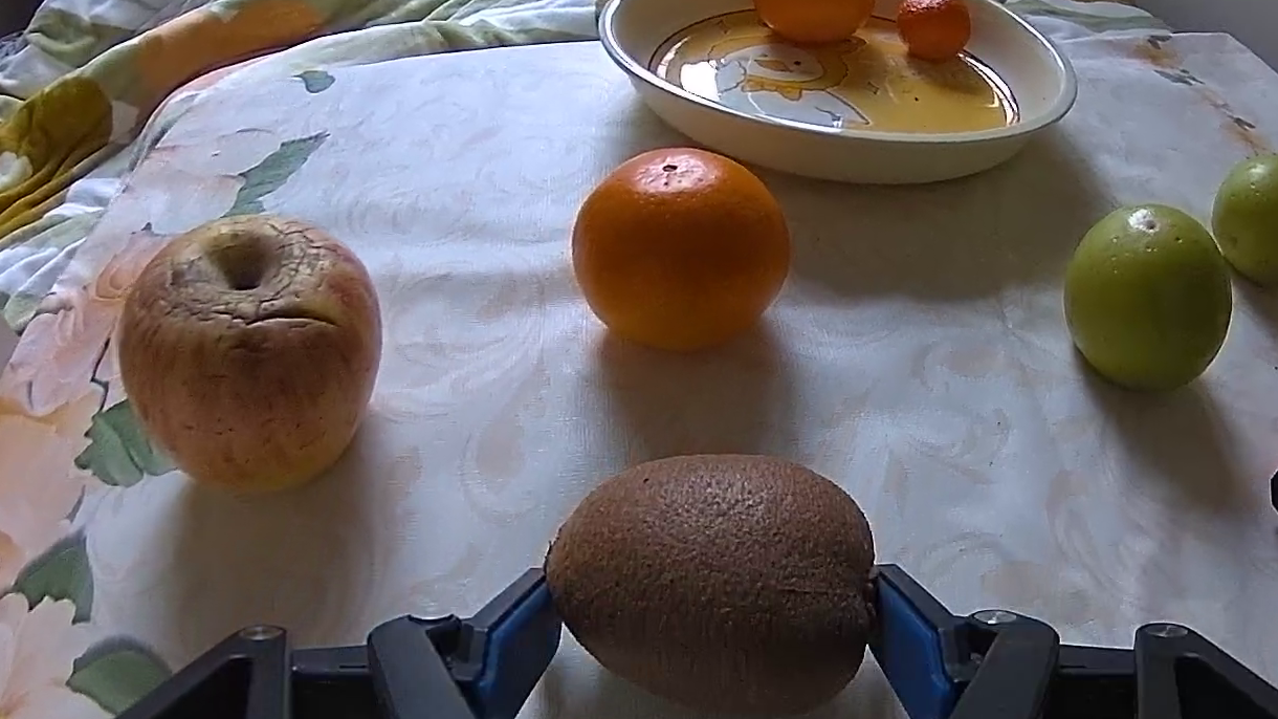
Using clock directions with 12 straight ahead, is the wrinkled apple nearer 3 o'clock or 9 o'clock for someone in front of the camera facing it? Answer: 3 o'clock.
To make the wrinkled apple bump the large orange located at 681,246 by a sideways shove, should the shove go rightward or leftward, as the camera sees it? Answer: Rightward.
In a camera frame with z pointing forward, is the z-offset from the large orange located at 681,246 to the kiwi positive or negative? Answer: Negative.
